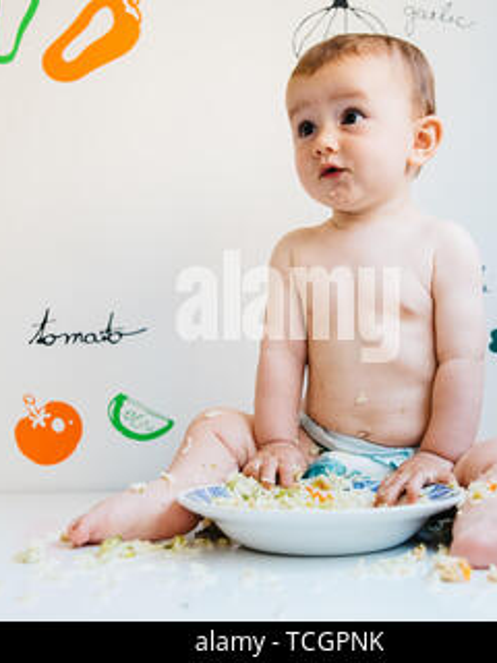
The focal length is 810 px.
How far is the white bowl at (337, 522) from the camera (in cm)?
78.0
